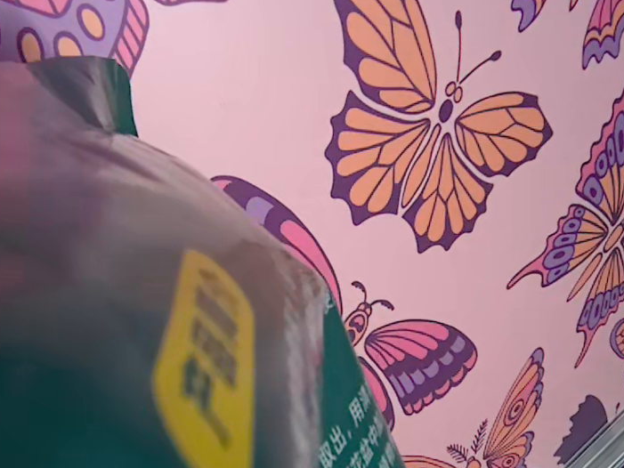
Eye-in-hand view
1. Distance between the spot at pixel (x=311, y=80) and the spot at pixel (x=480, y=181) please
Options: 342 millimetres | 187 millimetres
187 millimetres
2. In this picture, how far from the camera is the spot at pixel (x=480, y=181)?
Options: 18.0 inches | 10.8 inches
18.0 inches
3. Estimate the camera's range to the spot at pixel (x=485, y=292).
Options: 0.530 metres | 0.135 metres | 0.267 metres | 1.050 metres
0.530 metres
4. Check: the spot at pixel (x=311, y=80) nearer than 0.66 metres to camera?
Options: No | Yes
Yes
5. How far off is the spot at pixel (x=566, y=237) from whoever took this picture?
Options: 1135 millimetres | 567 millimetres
567 millimetres
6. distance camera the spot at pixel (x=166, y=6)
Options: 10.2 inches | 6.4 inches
10.2 inches
